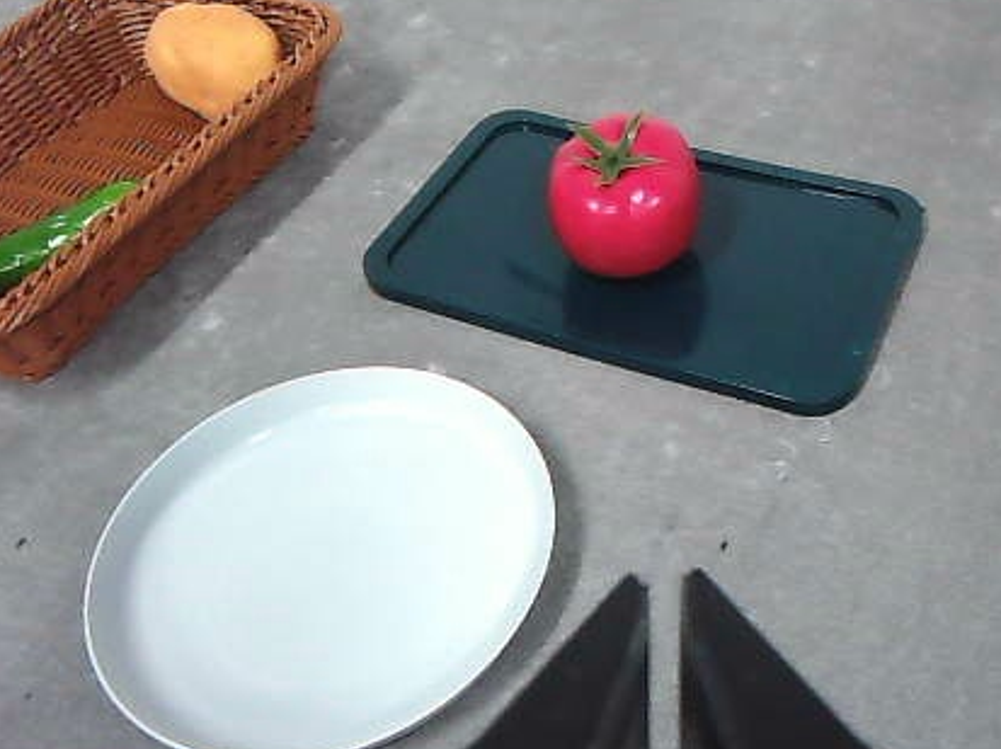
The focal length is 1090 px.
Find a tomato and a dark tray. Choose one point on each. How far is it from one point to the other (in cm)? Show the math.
Tomato: pixel (626, 175), depth ≈ 51.5 cm
Dark tray: pixel (771, 313), depth ≈ 53.4 cm
Gap across the image ≈ 9.6 cm
Depth gap = 53.4 − 51.5 = 1.9 cm
Total distance = √(gap across the image² + depth gap²) = √(9.6² + 1.9²) = 9.8 cm
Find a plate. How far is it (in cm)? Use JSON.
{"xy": [325, 558], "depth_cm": 45.0}
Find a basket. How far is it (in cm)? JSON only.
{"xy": [54, 110], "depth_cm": 65.8}
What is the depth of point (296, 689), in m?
0.41
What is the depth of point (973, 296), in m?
0.54
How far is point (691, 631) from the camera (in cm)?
10.5
